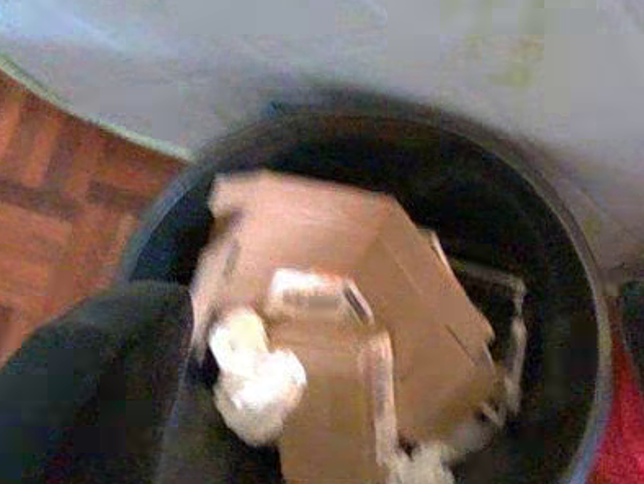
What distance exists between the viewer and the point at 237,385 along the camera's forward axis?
0.496 metres

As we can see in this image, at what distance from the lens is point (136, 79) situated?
0.534 m

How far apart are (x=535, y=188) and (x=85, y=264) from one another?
51.2 centimetres

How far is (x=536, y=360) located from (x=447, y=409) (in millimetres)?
76

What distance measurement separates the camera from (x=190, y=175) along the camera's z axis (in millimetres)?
425

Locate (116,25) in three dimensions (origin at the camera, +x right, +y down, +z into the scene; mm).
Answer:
(-127, -136, 434)

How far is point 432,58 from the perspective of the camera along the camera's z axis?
0.333 m

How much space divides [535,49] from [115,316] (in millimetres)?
261

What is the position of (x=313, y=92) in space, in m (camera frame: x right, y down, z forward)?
(-0.005, -0.095, 0.430)

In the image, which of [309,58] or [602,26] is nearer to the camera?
[602,26]

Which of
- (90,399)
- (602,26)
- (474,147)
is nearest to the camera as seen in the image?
(90,399)

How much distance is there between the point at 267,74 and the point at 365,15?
131mm

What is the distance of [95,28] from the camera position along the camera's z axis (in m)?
0.454

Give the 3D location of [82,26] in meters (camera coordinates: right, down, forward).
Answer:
(-0.157, -0.142, 0.459)

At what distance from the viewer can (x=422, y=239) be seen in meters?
0.463

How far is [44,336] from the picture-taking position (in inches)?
3.09

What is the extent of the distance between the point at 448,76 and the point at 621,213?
191mm

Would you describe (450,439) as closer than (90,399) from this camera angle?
No

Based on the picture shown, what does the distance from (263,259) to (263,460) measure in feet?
0.497

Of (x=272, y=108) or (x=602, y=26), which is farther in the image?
(x=272, y=108)

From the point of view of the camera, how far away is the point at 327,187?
0.469 meters

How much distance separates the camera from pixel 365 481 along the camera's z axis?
0.475 m

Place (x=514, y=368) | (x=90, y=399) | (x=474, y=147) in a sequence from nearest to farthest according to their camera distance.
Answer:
(x=90, y=399) → (x=474, y=147) → (x=514, y=368)
